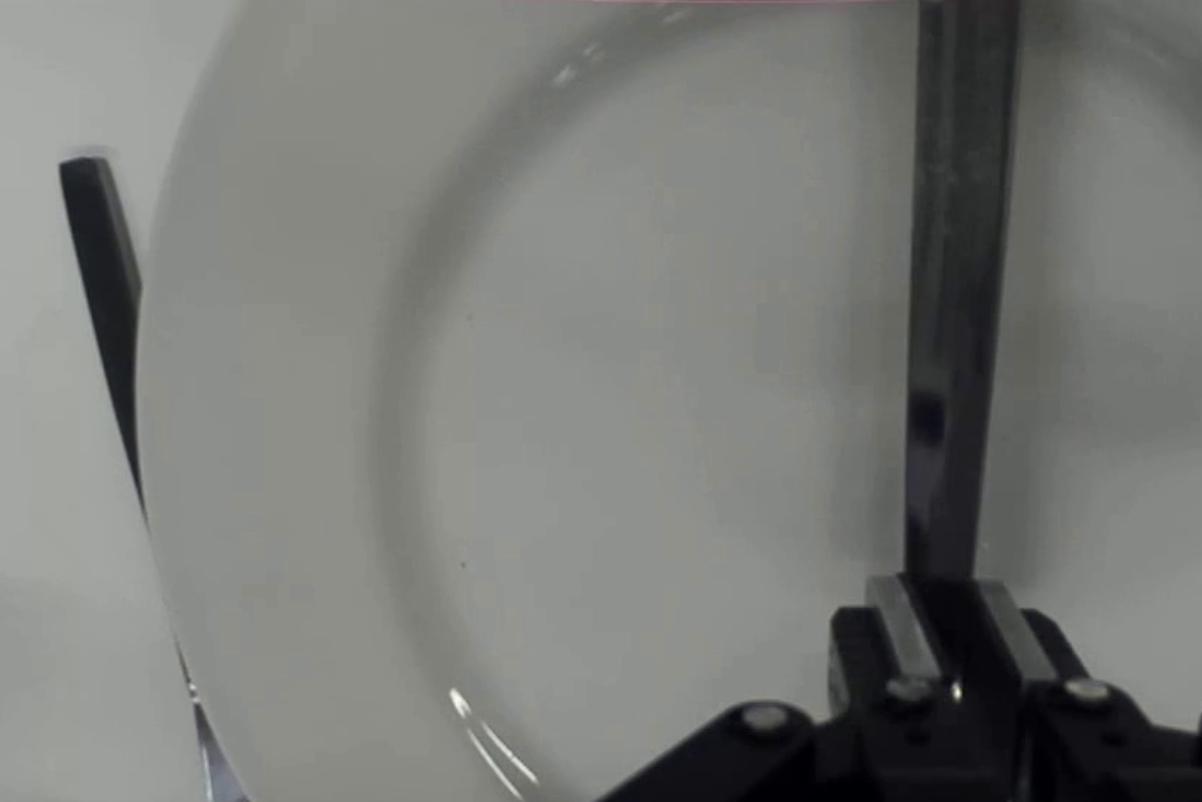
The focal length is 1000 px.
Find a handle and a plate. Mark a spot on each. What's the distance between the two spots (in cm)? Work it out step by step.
Handle: at (957, 294), depth ≈ 16.0 cm
Plate: at (671, 367), depth ≈ 18.4 cm
Offset in the image plane ≈ 4.8 cm
Depth offset = 18.4 − 16.0 = 2.4 cm
Distance = √(offset in the image plane² + depth offset²) = √(4.8² + 2.4²) = 5.4 cm
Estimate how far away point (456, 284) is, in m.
0.187
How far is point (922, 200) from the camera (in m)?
0.160
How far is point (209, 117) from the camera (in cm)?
17.0
